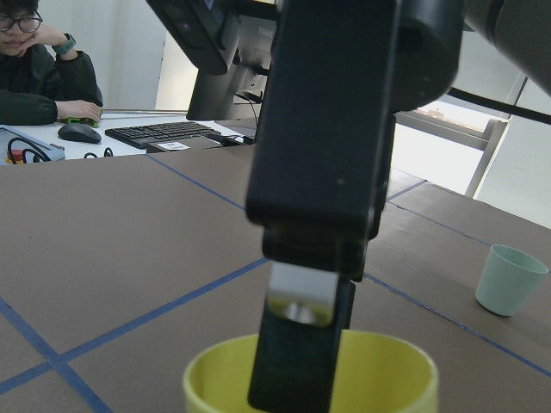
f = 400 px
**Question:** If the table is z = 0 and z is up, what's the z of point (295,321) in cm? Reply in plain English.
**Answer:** Point (295,321) is 21.3 centimeters above the table.

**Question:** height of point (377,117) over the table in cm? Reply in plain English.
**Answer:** Relative to the table, the height of point (377,117) is 26.6 centimeters.

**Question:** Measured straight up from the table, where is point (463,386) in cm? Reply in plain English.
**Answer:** Measured up from the table, point (463,386) is at 0.0 centimeters.

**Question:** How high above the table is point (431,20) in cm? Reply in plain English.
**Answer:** Measured up from the table, point (431,20) is at 29.5 centimeters.

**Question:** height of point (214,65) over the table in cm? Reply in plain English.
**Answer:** Relative to the table, the height of point (214,65) is 25.7 centimeters.

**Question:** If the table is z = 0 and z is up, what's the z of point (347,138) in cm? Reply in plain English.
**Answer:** Point (347,138) is 26.0 centimeters above the table.

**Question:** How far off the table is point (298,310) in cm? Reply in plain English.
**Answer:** Point (298,310) is 21.7 centimeters above the table.

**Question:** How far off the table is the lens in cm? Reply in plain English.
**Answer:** The lens's height over the table is 27.6 centimeters.

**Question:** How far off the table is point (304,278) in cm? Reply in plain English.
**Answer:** Point (304,278) is 22.5 centimeters above the table.

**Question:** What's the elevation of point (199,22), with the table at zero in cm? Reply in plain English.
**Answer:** Measured up from the table, point (199,22) is at 27.5 centimeters.

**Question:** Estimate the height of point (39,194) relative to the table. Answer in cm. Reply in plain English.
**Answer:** Relative to the table, the height of point (39,194) is 0.0 centimeters.

